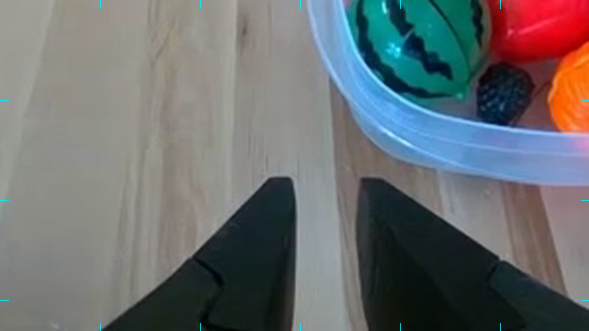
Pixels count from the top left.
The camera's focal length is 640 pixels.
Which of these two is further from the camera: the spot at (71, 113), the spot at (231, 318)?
spot at (71, 113)
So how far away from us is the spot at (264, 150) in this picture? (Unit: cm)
27.6
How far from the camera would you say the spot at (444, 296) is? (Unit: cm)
6.9
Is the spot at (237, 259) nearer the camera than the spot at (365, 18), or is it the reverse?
spot at (237, 259)
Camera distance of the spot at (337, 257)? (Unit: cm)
25.6
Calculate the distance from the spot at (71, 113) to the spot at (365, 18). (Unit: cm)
13.4
